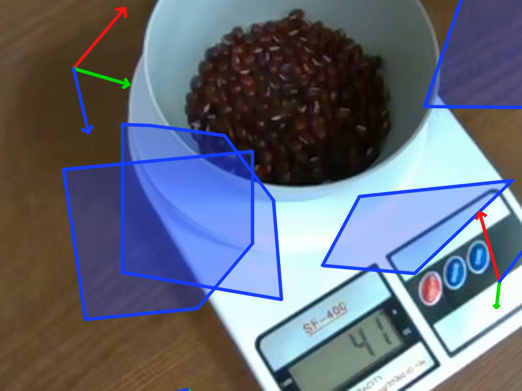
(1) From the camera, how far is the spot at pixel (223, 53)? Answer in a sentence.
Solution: The spot at pixel (223, 53) sits about 11.6 inches away.
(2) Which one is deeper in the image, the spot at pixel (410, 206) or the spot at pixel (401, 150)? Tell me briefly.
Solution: Probably the spot at pixel (410, 206).
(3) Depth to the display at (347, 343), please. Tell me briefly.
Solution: Around 10.7 inches.
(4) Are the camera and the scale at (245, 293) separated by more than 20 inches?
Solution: Nope
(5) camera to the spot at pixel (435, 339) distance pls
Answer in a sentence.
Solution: Its depth is about 10.8 inches.
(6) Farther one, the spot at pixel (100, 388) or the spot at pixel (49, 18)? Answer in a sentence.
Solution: The spot at pixel (49, 18) lies farther out.
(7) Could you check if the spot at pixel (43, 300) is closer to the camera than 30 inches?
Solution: Yep
